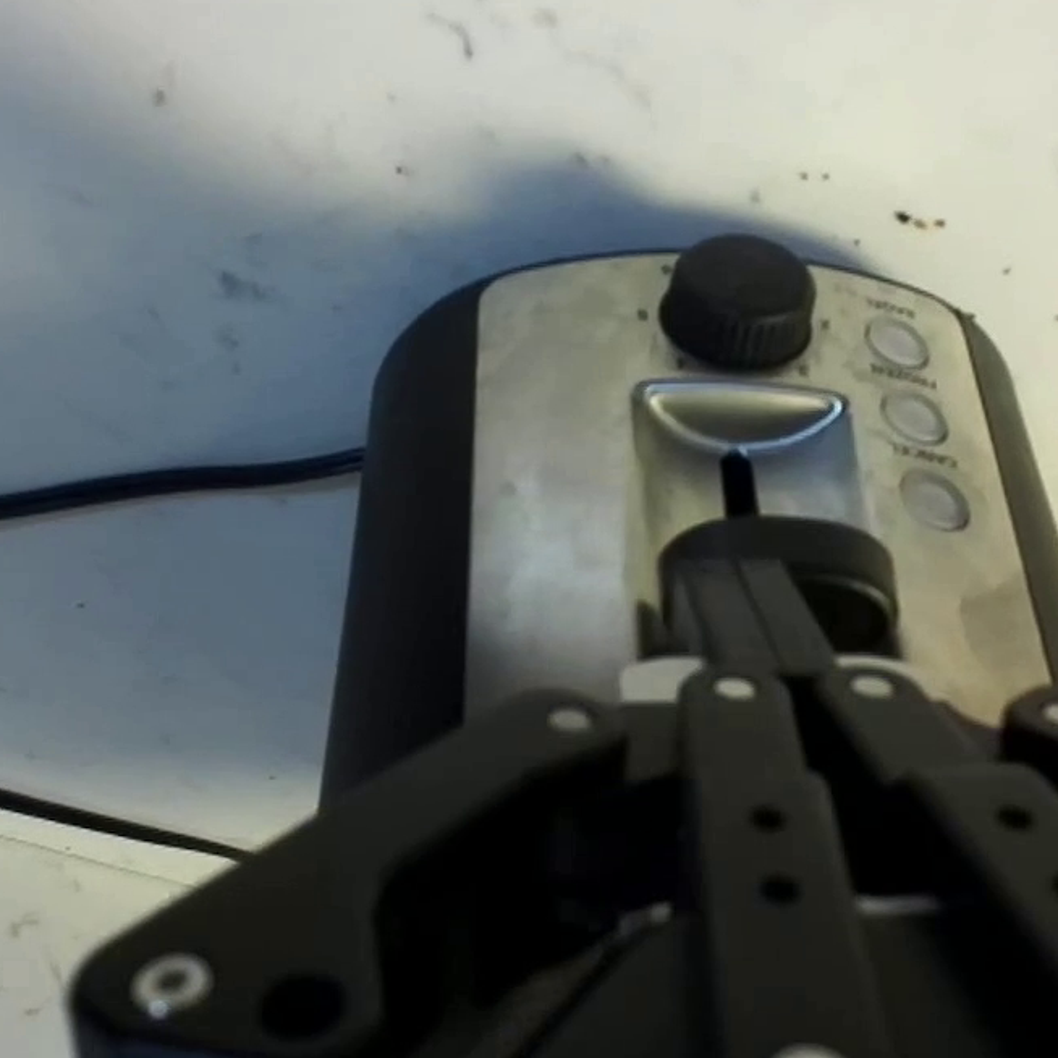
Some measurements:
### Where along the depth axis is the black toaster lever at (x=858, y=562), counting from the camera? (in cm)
The camera is 18.3 cm from the black toaster lever at (x=858, y=562).

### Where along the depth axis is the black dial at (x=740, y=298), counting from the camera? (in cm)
The camera is 21.6 cm from the black dial at (x=740, y=298).

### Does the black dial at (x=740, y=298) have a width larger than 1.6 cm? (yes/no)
Yes.

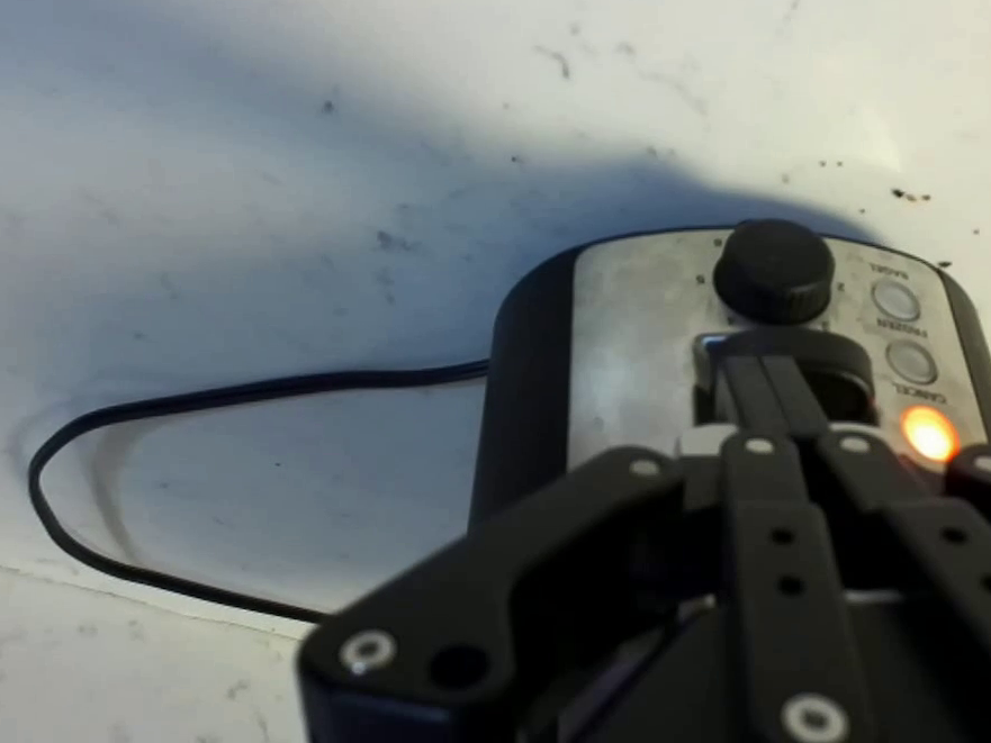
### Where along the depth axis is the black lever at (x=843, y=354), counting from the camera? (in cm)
The camera is 19.0 cm from the black lever at (x=843, y=354).

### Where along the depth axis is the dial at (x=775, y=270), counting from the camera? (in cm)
The camera is 19.2 cm from the dial at (x=775, y=270).

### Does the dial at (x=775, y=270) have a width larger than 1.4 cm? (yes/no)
Yes.

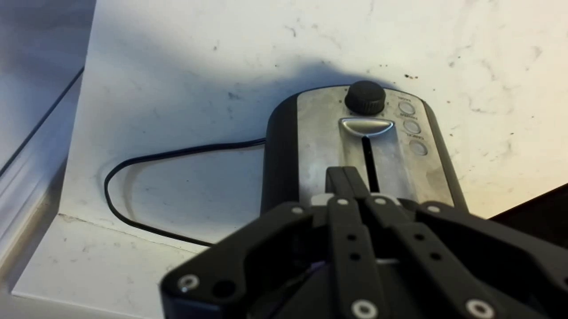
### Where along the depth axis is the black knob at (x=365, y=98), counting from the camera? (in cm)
The camera is 22.9 cm from the black knob at (x=365, y=98).

